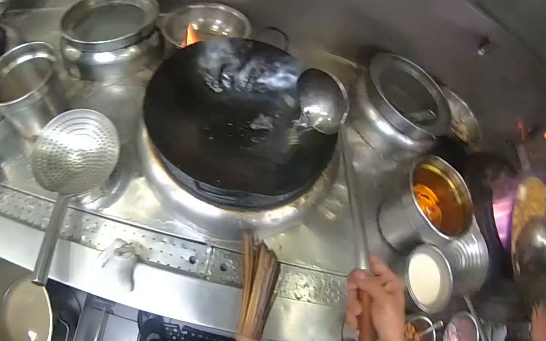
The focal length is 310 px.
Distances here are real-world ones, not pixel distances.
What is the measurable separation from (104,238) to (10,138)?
0.45 m

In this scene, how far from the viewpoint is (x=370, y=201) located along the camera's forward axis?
0.88 meters

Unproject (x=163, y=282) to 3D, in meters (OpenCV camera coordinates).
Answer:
(-0.224, 0.232, 0.580)

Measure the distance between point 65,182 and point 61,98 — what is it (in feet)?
0.99

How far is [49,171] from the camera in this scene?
0.60 metres

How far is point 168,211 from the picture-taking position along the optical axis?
0.72 meters

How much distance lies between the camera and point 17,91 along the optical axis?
59.5 centimetres

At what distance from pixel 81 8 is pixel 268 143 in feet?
2.34

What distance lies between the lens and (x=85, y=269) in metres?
0.52

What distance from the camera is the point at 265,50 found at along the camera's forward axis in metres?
0.77

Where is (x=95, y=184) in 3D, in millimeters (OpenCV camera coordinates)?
(-423, 26, 649)

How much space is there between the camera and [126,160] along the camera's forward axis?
72.2 cm

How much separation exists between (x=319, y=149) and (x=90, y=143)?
22.68 inches

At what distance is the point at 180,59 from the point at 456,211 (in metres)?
0.81

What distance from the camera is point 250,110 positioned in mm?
803

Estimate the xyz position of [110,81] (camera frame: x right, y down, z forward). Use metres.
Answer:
(-0.482, -0.285, 0.816)

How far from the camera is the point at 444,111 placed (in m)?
0.93
